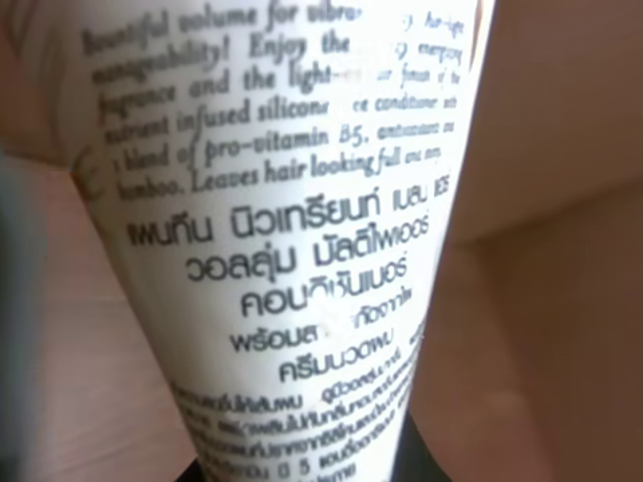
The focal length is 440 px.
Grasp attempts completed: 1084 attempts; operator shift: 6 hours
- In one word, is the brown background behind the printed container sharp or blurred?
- Blurred
- Can you tell how far the surface at column 54, row 220 is from the camera, in millimetres? Use a full sentence.
- The camera is separated from the surface at column 54, row 220 by 461 millimeters.
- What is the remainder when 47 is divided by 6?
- The remainder is 5.
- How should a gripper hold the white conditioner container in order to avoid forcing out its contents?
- The gripper should hold it gently, without squeezing the body hard.
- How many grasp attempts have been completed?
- A total of 1084 grasp attempts have been completed.
- How far away does the surface at column 595, row 214 sit from the point where this was shot, in millimetres? Use a full sentence.
- The distance from the camera to the surface at column 595, row 214 comes out to 1074 millimeters.
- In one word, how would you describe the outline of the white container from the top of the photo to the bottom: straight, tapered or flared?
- Tapered
- depth from camera for the surface at column 255, row 386
I need it in millimetres. Use a full sentence.
- The z-distance from the camera to the surface at column 255, row 386 is 58 millimeters.
- Where along the depth axis is the surface at column 35, row 185, counting from the camera, in millimetres? Use a full sentence.
- The distance from the camera to the surface at column 35, row 185 comes out to 462 millimeters.
